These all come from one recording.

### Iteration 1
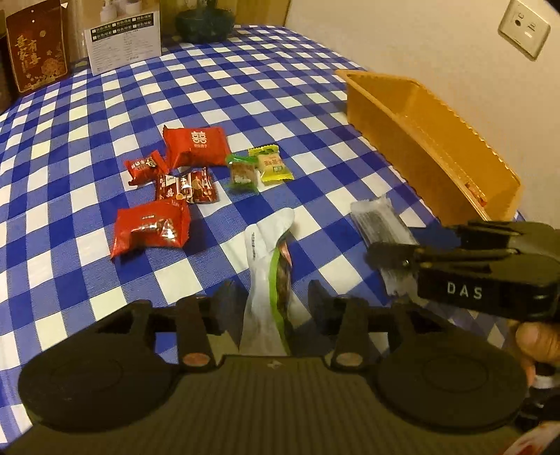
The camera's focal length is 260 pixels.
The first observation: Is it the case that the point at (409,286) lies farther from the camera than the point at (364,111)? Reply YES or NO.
NO.

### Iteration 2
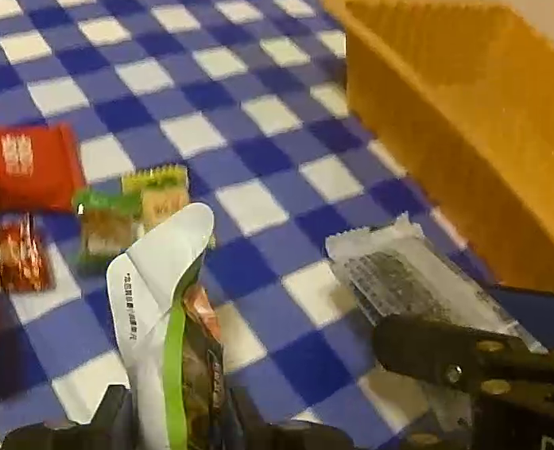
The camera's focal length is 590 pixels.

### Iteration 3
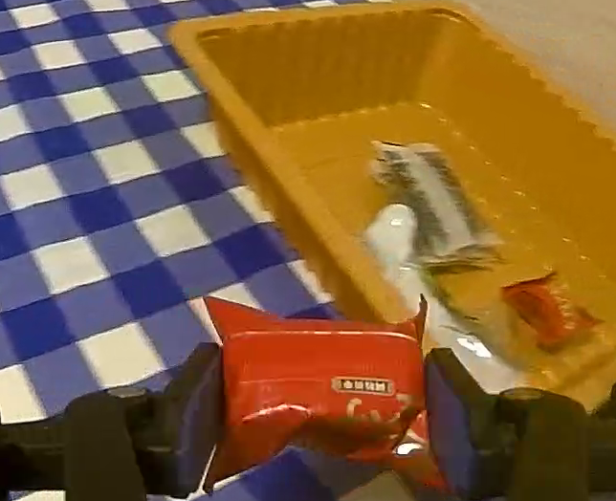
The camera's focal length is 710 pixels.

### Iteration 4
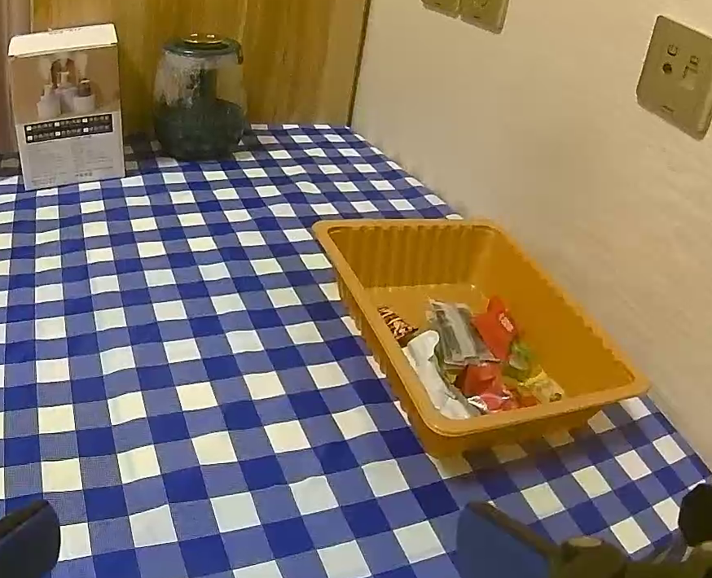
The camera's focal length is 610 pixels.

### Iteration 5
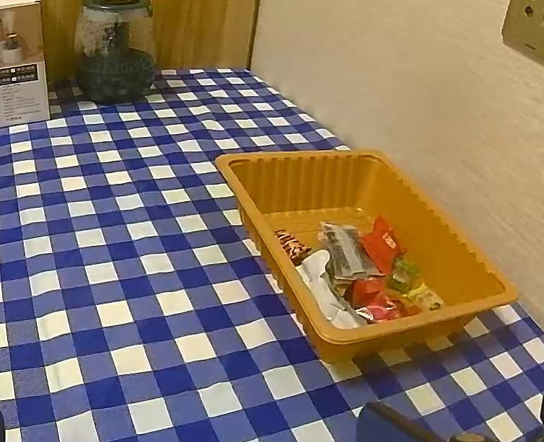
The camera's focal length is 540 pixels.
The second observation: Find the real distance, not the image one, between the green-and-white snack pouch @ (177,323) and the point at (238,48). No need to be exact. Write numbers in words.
Eleven inches.
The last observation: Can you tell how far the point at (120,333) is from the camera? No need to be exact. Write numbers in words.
Seventeen inches.
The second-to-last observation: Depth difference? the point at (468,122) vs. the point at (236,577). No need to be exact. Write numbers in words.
Seventeen inches.
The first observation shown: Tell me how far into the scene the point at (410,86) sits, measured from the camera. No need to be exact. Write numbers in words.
Fourteen inches.
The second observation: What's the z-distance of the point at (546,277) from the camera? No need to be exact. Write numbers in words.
Ten inches.
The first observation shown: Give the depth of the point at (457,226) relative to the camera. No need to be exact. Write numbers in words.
Seven inches.
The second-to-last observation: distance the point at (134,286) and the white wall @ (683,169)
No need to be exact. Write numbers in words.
Twenty-one inches.
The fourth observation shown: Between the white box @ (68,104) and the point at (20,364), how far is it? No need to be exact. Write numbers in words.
Fourteen inches.
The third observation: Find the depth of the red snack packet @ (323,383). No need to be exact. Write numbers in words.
Six inches.
